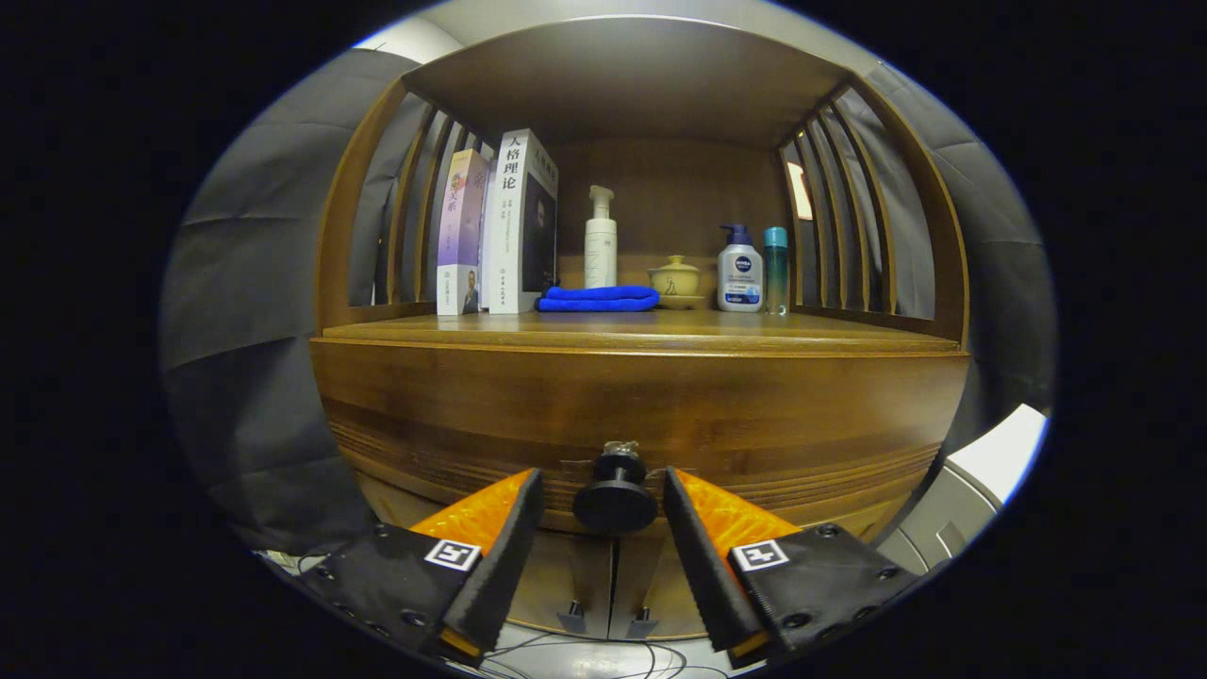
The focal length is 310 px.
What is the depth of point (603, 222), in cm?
38.0
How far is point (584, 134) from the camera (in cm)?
42.4
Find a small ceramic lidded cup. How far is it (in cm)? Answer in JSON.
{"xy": [675, 282], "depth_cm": 39.4}
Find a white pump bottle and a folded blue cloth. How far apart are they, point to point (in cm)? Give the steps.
White pump bottle: pixel (601, 240), depth ≈ 38.3 cm
Folded blue cloth: pixel (599, 299), depth ≈ 34.6 cm
Offset in the image plane ≈ 10.1 cm
Depth offset = 38.3 − 34.6 = 3.7 cm
Distance = √(offset in the image plane² + depth offset²) = √(10.1² + 3.7²) = 10.8 cm
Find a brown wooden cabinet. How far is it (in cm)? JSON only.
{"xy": [641, 396], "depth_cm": 15.2}
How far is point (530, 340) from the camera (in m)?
0.16
